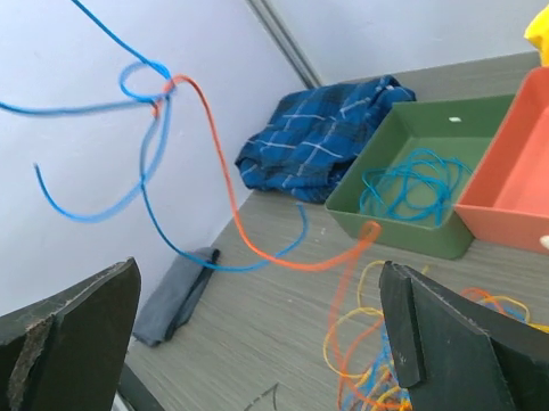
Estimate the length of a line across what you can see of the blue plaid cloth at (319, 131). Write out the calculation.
Actual span ≈ 25.4 cm
Edge pixels: (267, 189), (364, 82)
Apparent span = √((364 − 267)² + (189 − 82)²) = 144 px
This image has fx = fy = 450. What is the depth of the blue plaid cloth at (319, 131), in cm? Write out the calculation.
Depth = focal length × actual span / apparent span = 450 × 25.4 / 144 = 79.4 cm
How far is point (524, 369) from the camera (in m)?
0.070
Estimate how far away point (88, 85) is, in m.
0.737
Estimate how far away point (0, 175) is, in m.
0.685
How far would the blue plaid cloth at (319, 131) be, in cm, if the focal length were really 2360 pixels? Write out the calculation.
Depth = focal length × actual span / apparent span = 2360 × 25.4 / 144 = 416.3 cm
